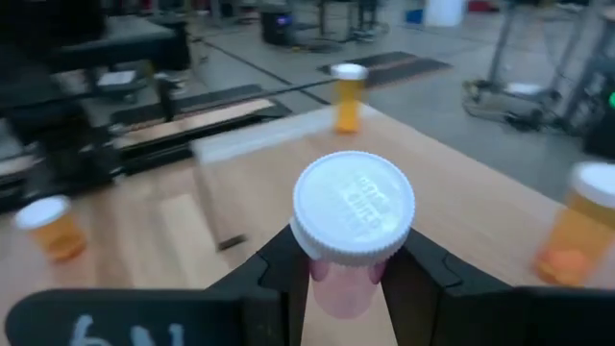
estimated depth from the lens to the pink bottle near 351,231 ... 6.2 centimeters
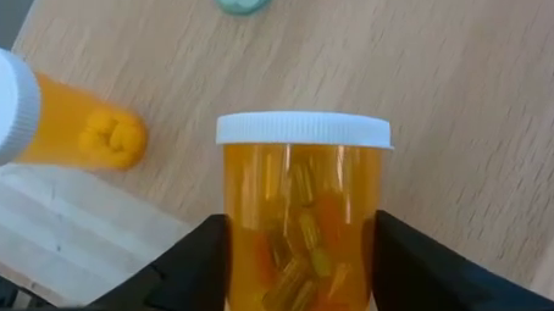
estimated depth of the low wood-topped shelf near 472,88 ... 12.3 centimeters
